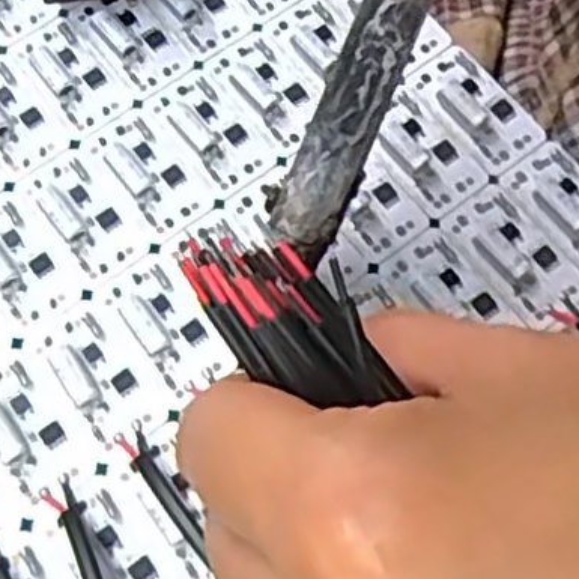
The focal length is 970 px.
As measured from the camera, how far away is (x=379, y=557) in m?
0.136

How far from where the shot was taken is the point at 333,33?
26.0 cm

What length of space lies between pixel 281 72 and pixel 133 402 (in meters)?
0.095

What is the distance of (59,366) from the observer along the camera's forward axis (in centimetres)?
22.0

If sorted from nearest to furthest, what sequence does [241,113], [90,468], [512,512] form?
1. [512,512]
2. [90,468]
3. [241,113]

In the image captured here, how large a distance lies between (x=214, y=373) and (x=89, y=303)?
34mm

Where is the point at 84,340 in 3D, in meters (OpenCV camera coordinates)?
(-0.048, 0.012, 0.228)

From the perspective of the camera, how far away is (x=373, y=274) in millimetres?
242

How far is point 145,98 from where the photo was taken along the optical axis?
0.816 ft

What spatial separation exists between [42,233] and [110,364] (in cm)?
3.7

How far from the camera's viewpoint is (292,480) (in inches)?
5.77

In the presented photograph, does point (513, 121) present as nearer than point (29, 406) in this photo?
No

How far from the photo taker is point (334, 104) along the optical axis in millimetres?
200

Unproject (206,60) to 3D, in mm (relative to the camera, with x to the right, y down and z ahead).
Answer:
(-22, -61, 254)

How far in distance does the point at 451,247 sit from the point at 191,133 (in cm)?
7.0

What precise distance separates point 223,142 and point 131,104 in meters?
0.026

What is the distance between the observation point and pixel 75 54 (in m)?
0.250

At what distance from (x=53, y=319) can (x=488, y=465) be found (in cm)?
12.1

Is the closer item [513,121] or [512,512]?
[512,512]

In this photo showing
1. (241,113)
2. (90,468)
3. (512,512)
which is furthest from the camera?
(241,113)

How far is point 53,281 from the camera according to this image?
0.231 metres

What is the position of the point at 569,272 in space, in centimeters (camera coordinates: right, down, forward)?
(6.6, -0.5, 24.7)
